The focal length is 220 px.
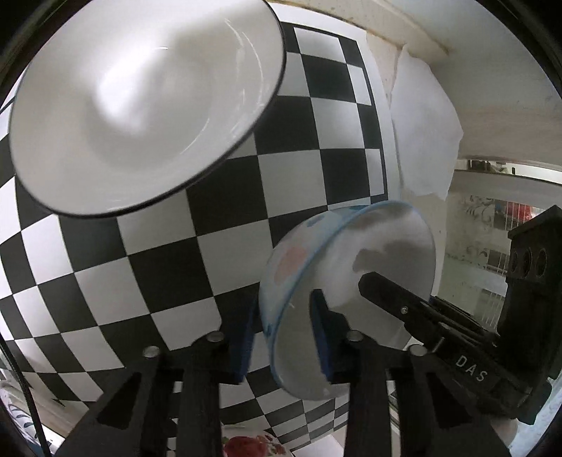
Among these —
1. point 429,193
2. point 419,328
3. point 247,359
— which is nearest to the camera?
point 247,359

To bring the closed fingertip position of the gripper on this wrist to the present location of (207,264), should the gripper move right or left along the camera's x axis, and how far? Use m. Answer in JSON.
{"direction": "left", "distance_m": 0.049}

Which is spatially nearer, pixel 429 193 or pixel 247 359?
pixel 247 359

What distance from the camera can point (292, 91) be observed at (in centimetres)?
13.1

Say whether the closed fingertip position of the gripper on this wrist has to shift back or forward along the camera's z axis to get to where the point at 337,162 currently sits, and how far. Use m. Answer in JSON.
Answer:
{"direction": "forward", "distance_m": 0.026}

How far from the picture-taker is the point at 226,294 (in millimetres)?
139

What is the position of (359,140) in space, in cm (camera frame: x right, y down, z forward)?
(6.4, -8.4, 16.2)

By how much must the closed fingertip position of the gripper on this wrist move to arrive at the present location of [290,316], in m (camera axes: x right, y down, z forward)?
(0.005, 0.021, 0.016)

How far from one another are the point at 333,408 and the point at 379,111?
0.37 m

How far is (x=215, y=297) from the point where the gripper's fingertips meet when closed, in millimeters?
47

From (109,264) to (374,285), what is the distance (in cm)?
18.1

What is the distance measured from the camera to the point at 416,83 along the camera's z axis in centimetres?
16.2

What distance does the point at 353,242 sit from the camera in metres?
0.15

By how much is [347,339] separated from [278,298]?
3.4 cm

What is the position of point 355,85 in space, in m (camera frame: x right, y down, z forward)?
(0.065, -0.139, 0.152)

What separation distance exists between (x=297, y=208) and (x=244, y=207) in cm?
3.8

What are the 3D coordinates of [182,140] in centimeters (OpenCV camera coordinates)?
(-6.2, -5.9, 10.9)

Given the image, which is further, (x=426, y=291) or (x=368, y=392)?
(x=426, y=291)

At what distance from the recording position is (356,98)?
15.4 cm

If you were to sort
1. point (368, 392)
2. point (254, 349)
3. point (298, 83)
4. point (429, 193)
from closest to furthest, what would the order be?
point (368, 392)
point (298, 83)
point (254, 349)
point (429, 193)

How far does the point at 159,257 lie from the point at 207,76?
0.400ft

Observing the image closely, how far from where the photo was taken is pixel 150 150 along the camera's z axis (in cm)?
10.3

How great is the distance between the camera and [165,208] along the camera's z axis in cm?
11.3

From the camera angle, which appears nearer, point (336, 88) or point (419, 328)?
point (419, 328)

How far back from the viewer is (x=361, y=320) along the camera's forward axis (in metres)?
0.16

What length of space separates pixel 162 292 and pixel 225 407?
137 mm

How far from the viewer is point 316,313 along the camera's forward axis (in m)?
0.10
